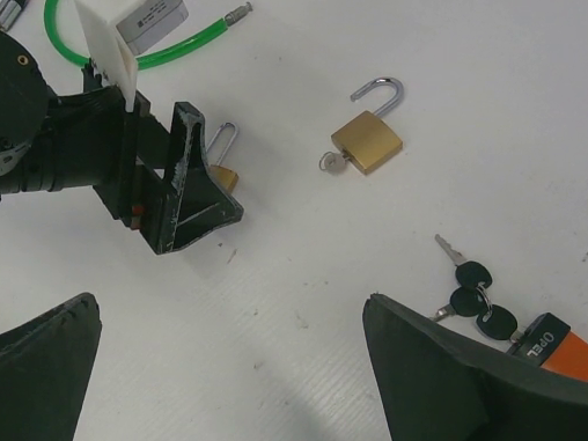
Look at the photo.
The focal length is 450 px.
How far are the pincers' tips from the key at <472, 276> in centimeters? Format: JSON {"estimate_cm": 24.7}
how far left or right do the fingers have to go to be in line with the brass padlock at <367, 142>
[centimeters] Format: JSON Count left as positive. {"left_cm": -11.1}
How far ahead, along the approach direction, is the brass padlock at <367, 142> from the gripper fingers in centimeters? Format: JSON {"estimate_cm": 23.1}
